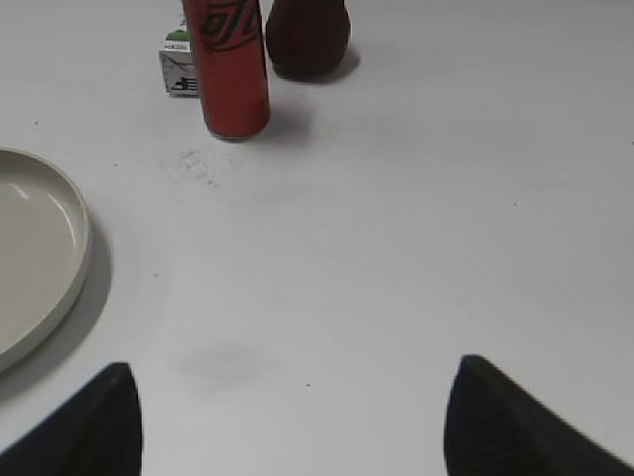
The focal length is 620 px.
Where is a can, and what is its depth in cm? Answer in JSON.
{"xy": [225, 28], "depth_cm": 42.4}
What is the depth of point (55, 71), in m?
0.586
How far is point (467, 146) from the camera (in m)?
0.488
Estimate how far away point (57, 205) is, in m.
0.450
